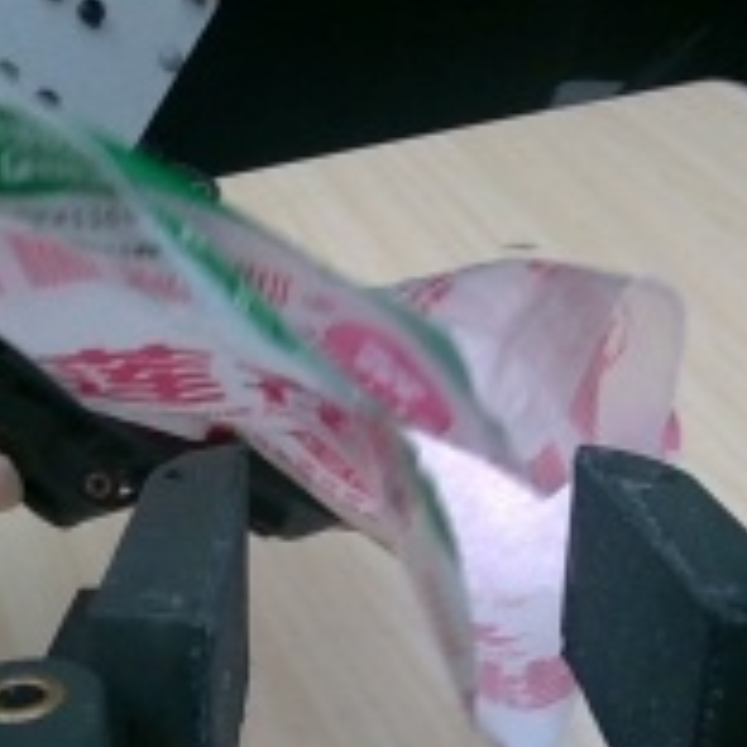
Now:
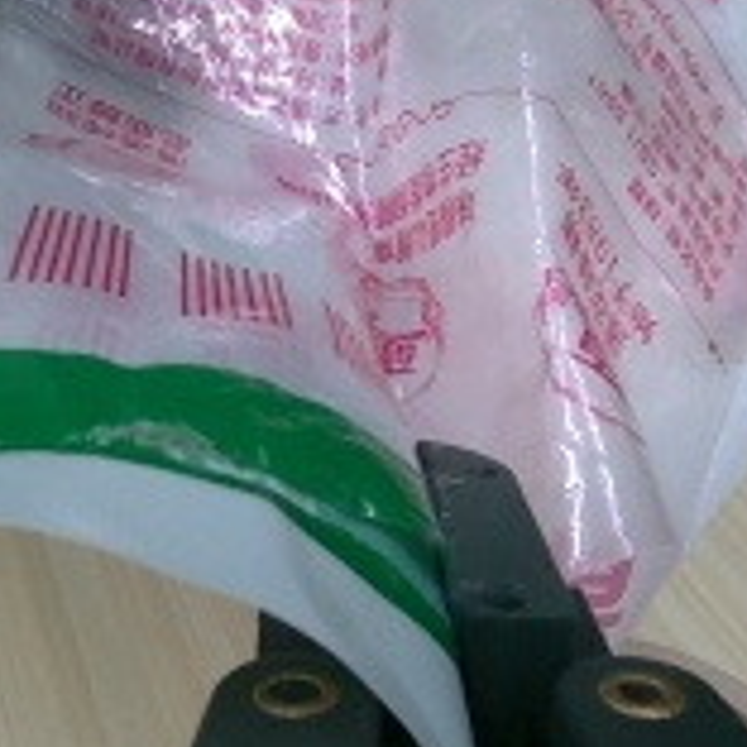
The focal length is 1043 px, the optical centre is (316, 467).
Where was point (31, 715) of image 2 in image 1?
out of view
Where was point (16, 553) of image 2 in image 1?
out of view
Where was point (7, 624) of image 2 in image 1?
out of view
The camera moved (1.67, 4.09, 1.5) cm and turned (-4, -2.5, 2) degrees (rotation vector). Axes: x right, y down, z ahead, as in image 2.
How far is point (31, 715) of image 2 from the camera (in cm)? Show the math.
Match in image 1: out of view, so can't triangulate
Estimated depth ≈ 27.4 cm
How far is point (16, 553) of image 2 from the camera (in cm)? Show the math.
Match in image 1: out of view, so can't triangulate
Estimated depth ≈ 30.7 cm
